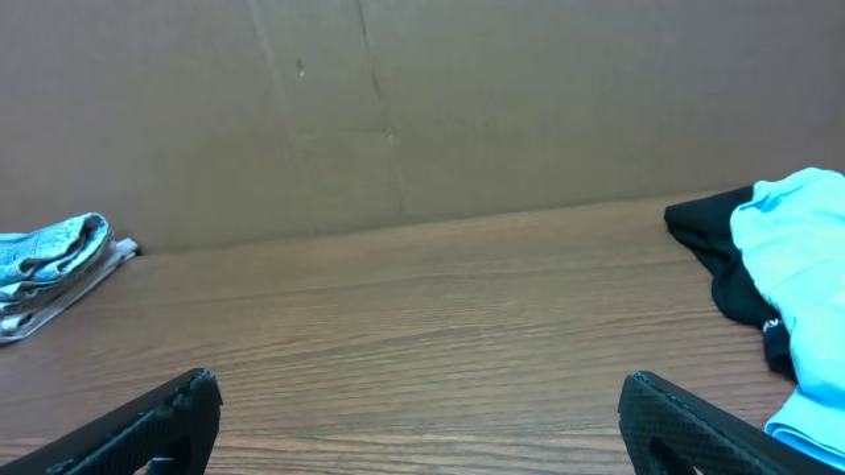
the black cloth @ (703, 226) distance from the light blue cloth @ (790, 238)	7.7 centimeters.
